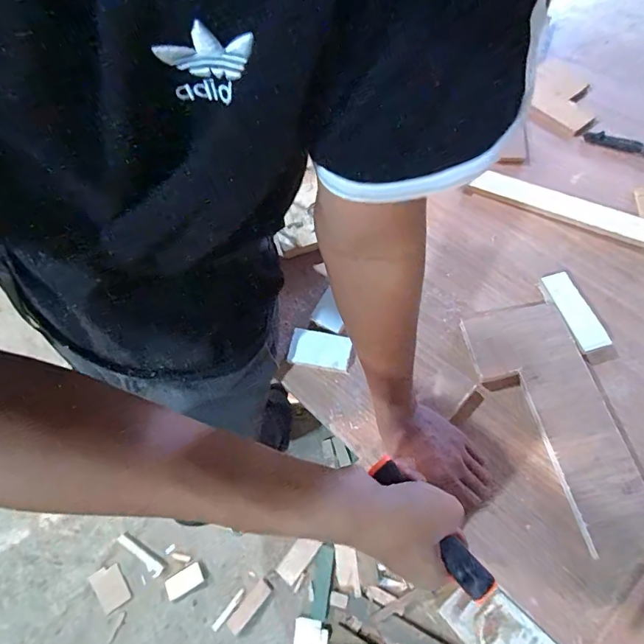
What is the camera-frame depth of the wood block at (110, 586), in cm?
113.5
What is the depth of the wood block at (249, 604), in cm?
111.2
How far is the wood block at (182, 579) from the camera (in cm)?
115.6
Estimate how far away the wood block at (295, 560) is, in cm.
114.8
